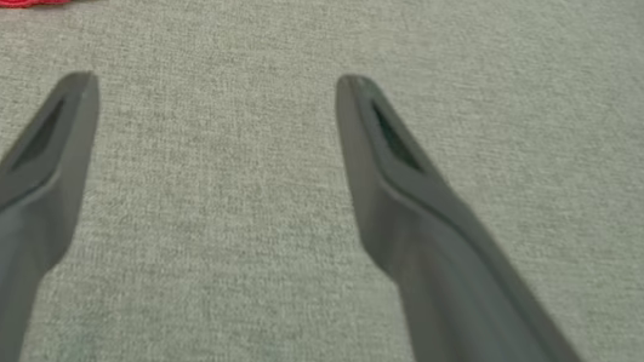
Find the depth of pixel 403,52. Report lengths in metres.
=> about 0.25 m
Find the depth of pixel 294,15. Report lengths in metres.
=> about 0.24 m
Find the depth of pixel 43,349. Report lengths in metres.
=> about 0.14 m
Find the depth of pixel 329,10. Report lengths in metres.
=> about 0.25 m
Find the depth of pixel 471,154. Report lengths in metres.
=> about 0.23 m
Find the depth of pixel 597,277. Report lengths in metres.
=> about 0.22 m
